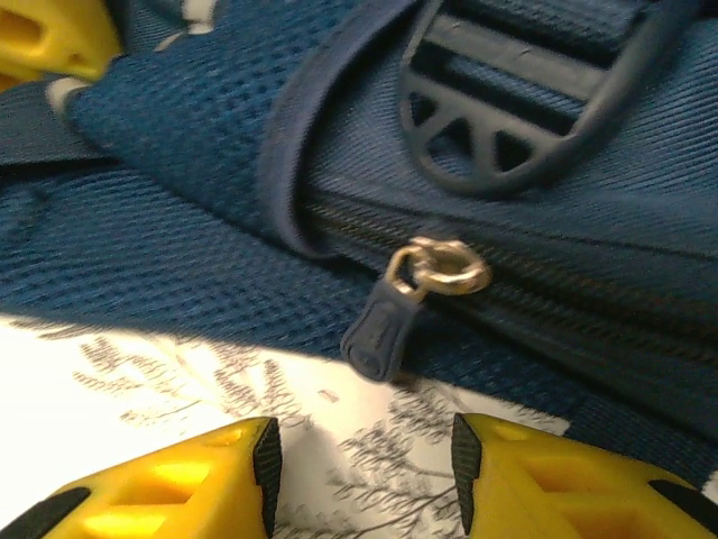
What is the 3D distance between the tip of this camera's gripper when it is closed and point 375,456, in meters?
0.009

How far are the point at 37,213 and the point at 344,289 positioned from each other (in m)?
0.090

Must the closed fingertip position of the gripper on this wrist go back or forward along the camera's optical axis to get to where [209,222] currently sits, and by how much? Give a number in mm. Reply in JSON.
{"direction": "forward", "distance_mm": 28}

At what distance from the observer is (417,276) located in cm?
8.3

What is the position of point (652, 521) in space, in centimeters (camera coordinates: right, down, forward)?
(3.6, 3.1, 5.4)

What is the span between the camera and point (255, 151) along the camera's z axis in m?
0.091

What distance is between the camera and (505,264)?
0.079 metres

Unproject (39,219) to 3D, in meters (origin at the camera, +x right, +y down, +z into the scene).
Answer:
(-0.090, -0.014, 0.121)

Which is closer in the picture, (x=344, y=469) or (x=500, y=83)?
(x=500, y=83)

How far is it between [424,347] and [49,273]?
0.097 metres

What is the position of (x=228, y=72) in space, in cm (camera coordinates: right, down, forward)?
(-2.8, -4.2, 9.2)

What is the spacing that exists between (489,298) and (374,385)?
0.041 metres

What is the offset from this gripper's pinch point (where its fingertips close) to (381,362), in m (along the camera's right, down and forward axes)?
(0.003, -0.015, 0.004)

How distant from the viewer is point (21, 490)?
0.295ft

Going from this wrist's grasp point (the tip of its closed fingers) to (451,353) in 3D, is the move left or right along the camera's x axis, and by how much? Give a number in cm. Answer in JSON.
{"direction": "right", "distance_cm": 2.0}

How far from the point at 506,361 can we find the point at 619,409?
2.6 centimetres

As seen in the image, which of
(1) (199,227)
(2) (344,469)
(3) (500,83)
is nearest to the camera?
(3) (500,83)

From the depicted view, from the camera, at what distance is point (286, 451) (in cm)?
9.9

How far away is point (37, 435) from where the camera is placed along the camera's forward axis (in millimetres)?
97

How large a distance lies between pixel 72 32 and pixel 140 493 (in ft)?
0.376

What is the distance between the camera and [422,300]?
90 mm

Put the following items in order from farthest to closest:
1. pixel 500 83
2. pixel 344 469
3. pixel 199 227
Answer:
pixel 199 227 > pixel 344 469 > pixel 500 83

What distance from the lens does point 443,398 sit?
0.361 ft

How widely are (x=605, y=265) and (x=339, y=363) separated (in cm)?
6.7

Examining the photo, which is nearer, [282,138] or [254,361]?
[282,138]

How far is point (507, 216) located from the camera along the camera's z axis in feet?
0.255

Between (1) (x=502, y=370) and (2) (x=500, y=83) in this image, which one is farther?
(1) (x=502, y=370)
